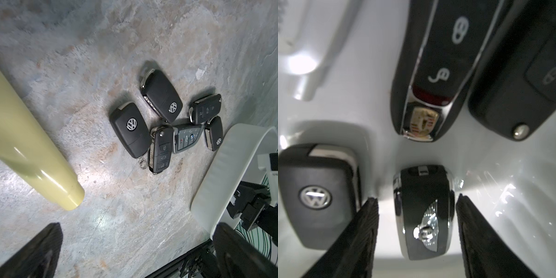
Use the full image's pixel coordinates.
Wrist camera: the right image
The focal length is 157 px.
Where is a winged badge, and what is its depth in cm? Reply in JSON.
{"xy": [430, 226], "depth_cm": 8.8}
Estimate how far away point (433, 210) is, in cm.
8.6
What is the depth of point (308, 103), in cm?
7.0
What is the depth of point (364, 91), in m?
0.071
